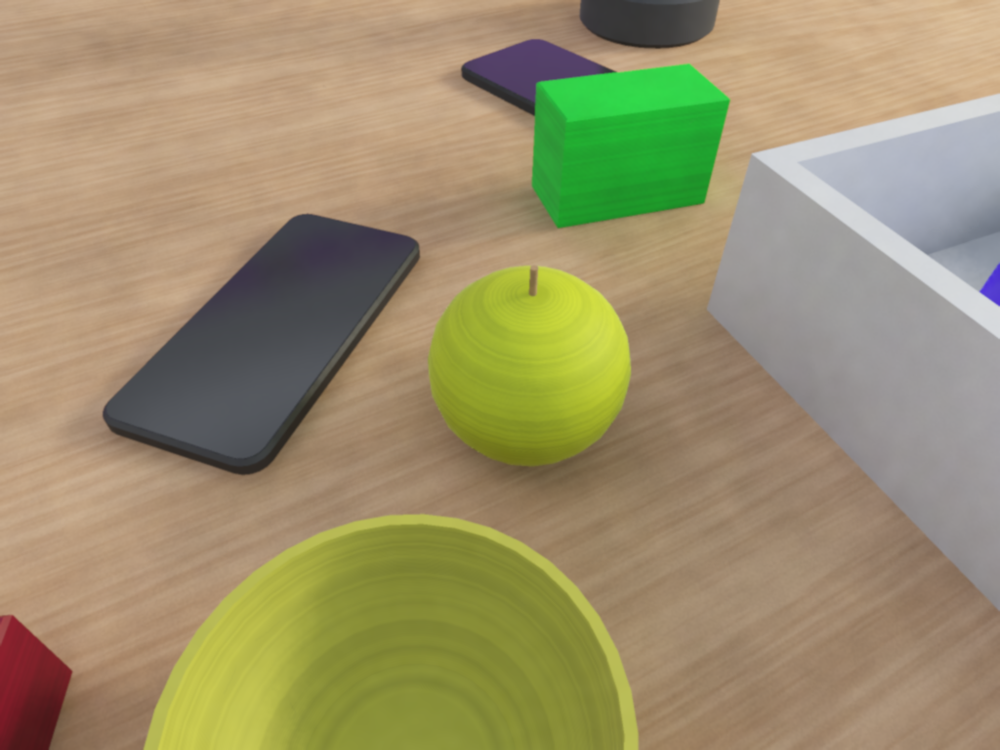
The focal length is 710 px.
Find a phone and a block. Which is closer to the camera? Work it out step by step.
Phone: at (264, 345), depth ≈ 28.5 cm
Block: at (625, 143), depth ≈ 33.2 cm
Comparison: 28.5 < 33.2
Closer to the camera: phone
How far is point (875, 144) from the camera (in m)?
0.269
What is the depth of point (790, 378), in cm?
27.7
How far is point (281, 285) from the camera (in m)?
0.311
